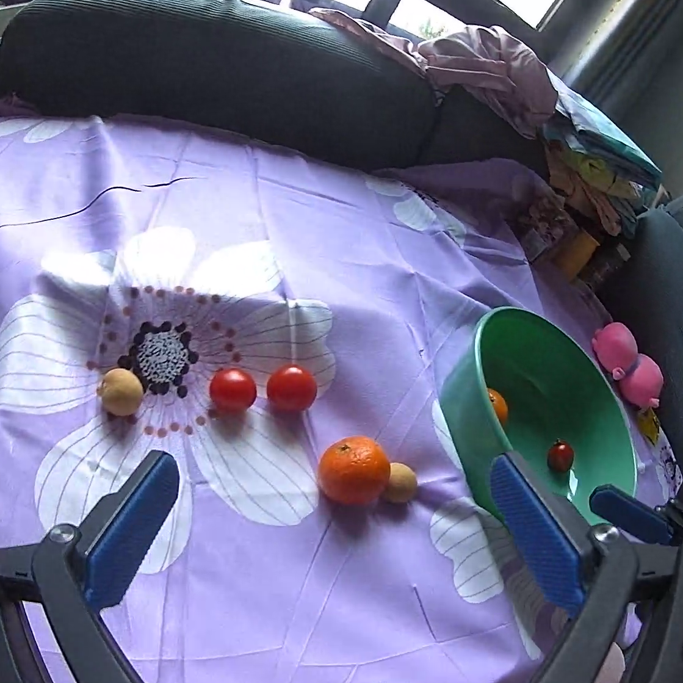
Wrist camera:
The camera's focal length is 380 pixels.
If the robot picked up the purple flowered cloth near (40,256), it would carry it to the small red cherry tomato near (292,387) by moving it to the right in the frame.
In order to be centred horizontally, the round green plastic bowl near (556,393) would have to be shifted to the left.
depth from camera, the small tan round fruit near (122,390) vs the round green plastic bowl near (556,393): closer
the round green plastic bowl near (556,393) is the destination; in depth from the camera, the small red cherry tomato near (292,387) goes farther
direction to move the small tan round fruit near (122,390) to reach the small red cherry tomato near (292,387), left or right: right
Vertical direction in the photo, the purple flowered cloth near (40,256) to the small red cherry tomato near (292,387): down.
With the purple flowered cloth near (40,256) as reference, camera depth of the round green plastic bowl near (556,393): farther.
